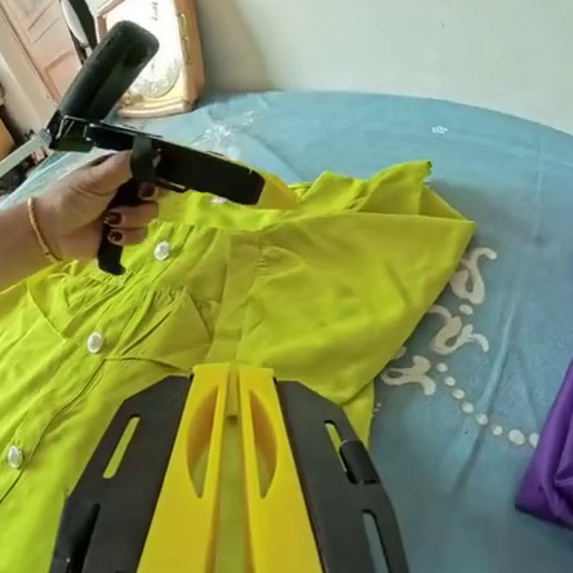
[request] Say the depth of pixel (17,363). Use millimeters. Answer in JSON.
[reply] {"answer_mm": 371}
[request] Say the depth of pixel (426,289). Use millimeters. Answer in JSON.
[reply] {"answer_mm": 318}
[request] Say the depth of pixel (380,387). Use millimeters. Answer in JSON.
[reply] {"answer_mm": 273}
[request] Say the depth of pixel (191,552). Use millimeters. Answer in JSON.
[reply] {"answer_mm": 53}
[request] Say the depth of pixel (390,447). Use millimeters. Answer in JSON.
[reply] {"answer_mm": 236}
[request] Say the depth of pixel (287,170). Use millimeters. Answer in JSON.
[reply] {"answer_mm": 554}
